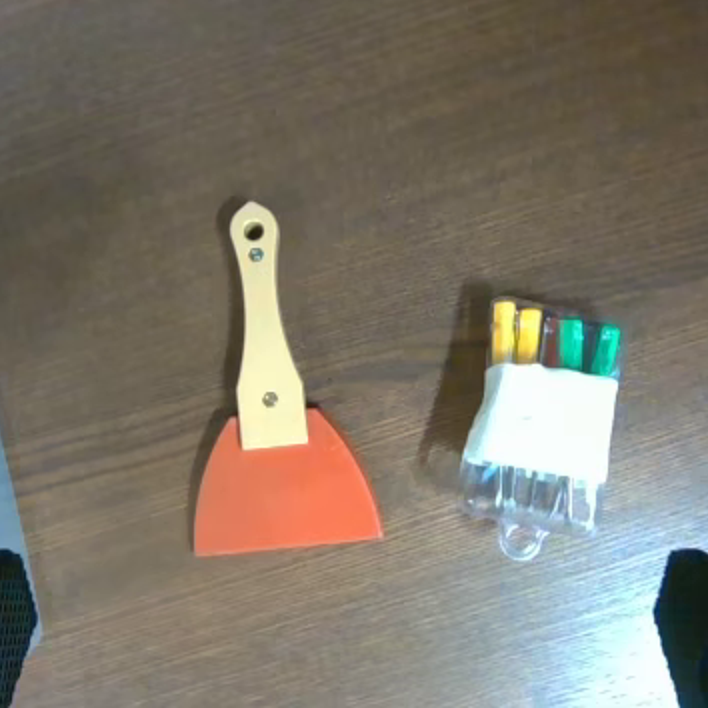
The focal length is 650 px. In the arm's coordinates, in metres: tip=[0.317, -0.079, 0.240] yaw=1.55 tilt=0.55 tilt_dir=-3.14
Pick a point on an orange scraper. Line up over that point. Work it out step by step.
Orange scraper: at (285, 495)
Spot straight below the gripper: (342, 470)
Gap right in the picture ≈ -0.030 m
Gap up in the picture ≈ -0.013 m
Picture right, in the arm's axes = (cos(yaw), sin(yaw)) = (cos(1.55), sin(1.55)) = (0.021, 1.000)
Picture up, in the arm's axes = (-sin(yaw), cos(yaw)) = (-1.000, 0.021)
Move = gap right × picture right + gap up × picture up = -0.030 × (0.021, 1.000) + (-0.013) × (-1.000, 0.021) = (0.012, -0.030) m
Target = tip + move = (0.317, -0.079) + (0.012, -0.030) = (0.329, -0.109) m
Distance to move = √(0.012² + (-0.030)²) = 0.032 m
Already lined up (within 0.02 m)? 0.032 ≥ 0.02, so no
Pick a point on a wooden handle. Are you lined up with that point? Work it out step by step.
Wooden handle: at (271, 389)
Spot straight below the gripper: (342, 470)
Gap right in the picture ≈ -0.037 m
Gap up in the picture ≈ 0.041 m
Picture right, in the arm's axes = (cos(yaw), sin(yaw)) = (cos(1.55), sin(1.55)) = (0.021, 1.000)
Picture up, in the arm's axes = (-sin(yaw), cos(yaw)) = (-1.000, 0.021)
Move = gap right × picture right + gap up × picture up = -0.037 × (0.021, 1.000) + 0.041 × (-1.000, 0.021) = (-0.042, -0.036) m
Target = tip + move = (0.317, -0.079) + (-0.042, -0.036) = (0.275, -0.115) m
Distance to move = √((-0.042)² + (-0.036)²) = 0.055 m
Lined up (within 0.02 m)? 0.055 ≥ 0.02, so no
